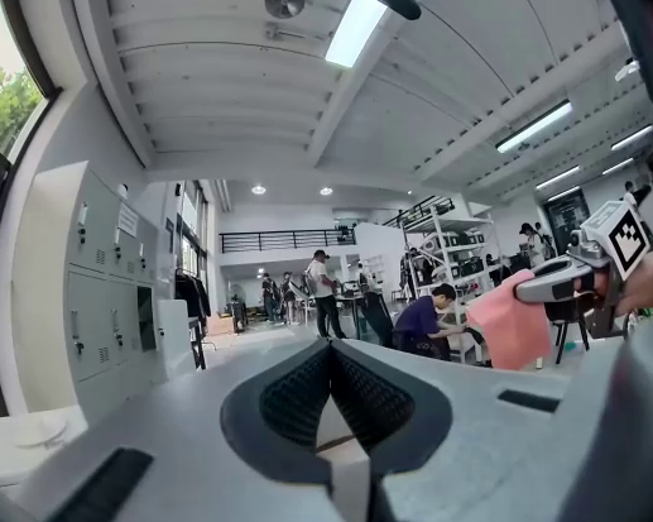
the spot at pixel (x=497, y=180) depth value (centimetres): 304.1
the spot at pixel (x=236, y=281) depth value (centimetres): 575.5
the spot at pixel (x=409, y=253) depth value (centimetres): 260.4
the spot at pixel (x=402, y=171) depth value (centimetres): 282.2
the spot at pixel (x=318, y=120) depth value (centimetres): 166.3
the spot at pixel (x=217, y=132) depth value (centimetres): 152.7
